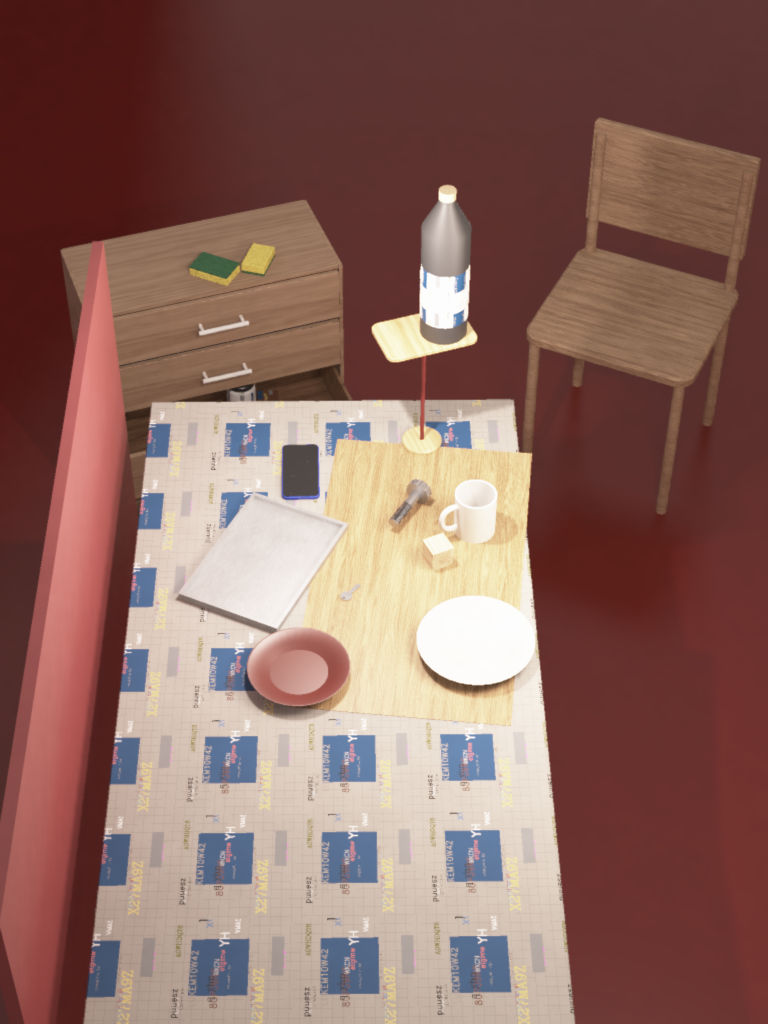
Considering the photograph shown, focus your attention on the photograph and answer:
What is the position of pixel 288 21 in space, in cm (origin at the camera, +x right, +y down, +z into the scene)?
(-33.8, -173.5, 664.2)

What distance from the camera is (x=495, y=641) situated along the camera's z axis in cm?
329.0

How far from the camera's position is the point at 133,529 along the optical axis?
3.91 meters

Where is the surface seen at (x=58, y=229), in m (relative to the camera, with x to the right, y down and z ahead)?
(-0.997, -0.866, 5.754)

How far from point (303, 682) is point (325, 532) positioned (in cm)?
36.5

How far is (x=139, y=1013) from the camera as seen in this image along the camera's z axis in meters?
2.77

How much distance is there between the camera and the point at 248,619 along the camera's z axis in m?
3.32

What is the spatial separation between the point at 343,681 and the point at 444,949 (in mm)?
539

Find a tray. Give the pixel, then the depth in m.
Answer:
[264,562], 3.427 m

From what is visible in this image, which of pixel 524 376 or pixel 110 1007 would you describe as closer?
pixel 110 1007

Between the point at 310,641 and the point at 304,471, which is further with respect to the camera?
the point at 304,471

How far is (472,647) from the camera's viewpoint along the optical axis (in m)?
3.28

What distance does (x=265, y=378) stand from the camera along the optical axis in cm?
455.7

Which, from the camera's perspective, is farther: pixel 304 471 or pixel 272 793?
pixel 304 471

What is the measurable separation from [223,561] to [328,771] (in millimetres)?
517

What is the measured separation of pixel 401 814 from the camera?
3.03m

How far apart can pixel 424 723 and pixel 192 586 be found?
51.8 centimetres

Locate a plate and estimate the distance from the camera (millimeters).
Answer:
(298, 666), 3248 millimeters

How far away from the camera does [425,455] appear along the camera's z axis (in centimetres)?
363.8
